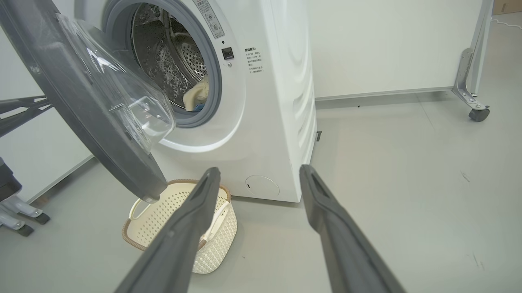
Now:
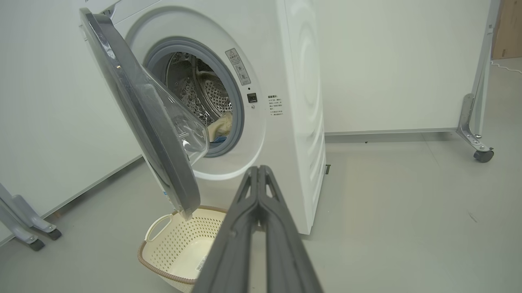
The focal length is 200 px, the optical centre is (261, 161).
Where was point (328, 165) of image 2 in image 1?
[319, 132]
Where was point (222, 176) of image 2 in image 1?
[203, 148]
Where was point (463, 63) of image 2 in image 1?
[463, 13]
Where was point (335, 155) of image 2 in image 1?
[327, 121]
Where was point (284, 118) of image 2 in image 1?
[264, 75]
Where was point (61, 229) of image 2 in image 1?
[48, 213]
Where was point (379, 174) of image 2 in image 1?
[371, 138]
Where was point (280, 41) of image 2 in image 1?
out of view
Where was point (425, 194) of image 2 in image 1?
[418, 156]
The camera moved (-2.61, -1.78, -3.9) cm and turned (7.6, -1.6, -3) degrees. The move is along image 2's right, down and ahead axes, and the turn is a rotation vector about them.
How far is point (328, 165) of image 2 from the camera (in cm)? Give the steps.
In image 1: (319, 132)
Lens distortion: small
Without the rotation = (319, 132) rotated by (-7.6, 1.6, 3) degrees = (325, 162)
Disparity in x = 325 - 328 = -3 px, too small to triangulate
Depth ≈ 103.8 cm
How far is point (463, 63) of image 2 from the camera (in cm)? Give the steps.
In image 1: (463, 13)
Lens distortion: too large to triangulate
Depth ≈ 80.4 cm
